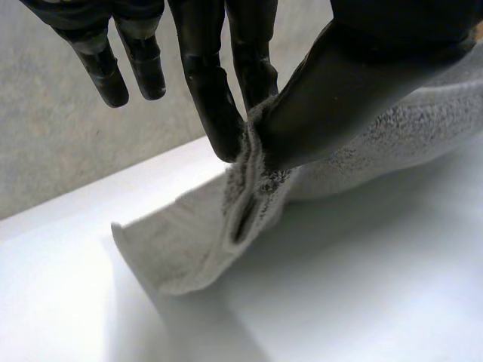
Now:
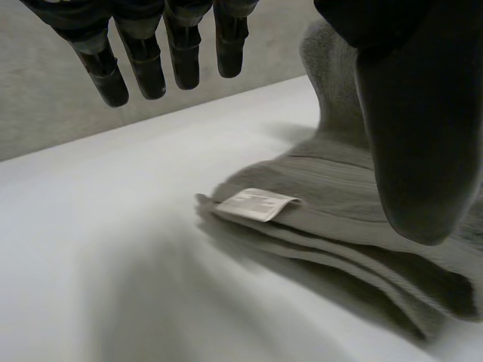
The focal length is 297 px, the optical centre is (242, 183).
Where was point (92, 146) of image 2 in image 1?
[172, 160]
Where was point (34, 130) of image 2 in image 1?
[125, 150]
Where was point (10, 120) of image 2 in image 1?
[108, 144]
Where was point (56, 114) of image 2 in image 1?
[140, 136]
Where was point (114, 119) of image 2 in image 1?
[183, 136]
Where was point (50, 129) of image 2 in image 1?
[136, 149]
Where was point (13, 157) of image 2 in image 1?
[111, 173]
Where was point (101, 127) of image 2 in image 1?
[173, 143]
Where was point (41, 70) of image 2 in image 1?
[129, 102]
